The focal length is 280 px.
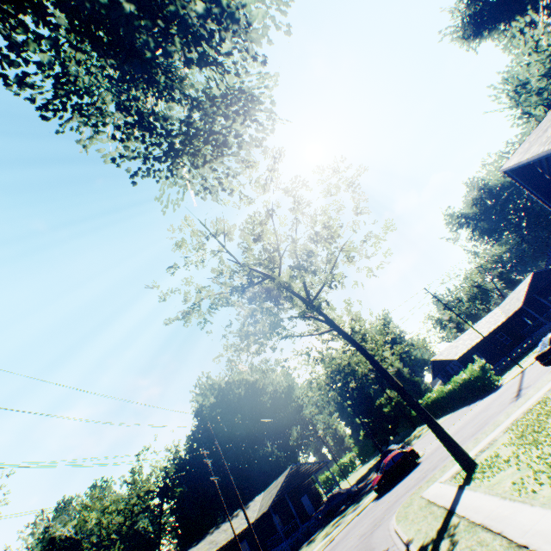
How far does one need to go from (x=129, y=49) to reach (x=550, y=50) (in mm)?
21360

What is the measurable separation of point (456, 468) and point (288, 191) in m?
17.9

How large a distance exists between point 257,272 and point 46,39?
14.5 m

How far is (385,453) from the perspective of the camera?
32.1 metres

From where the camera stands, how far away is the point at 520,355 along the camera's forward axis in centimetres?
3856

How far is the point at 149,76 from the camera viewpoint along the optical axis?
1420 cm

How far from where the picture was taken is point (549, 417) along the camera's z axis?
1198 cm

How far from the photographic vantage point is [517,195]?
225 feet

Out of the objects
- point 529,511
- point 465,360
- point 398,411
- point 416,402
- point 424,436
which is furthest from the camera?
point 398,411

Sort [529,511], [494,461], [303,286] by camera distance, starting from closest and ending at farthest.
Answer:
[529,511] → [494,461] → [303,286]

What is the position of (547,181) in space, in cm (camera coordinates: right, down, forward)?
(888, -307, 898)

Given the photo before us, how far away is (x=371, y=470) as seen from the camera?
150 feet

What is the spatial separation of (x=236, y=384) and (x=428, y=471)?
48.2 metres

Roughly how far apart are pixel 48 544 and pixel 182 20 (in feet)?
260

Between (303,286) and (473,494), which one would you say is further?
(303,286)

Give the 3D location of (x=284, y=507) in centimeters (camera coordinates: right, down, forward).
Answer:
(121, 3095, 3675)

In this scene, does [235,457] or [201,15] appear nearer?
[201,15]

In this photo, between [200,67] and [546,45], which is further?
[546,45]

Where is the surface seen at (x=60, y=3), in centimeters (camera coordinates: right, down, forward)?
(-795, -1005, 1020)

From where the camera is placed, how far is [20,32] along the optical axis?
11.3 meters

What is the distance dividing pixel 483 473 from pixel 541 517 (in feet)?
19.9

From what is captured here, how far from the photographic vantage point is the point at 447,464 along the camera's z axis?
16531 millimetres

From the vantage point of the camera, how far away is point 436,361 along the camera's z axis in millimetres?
44875
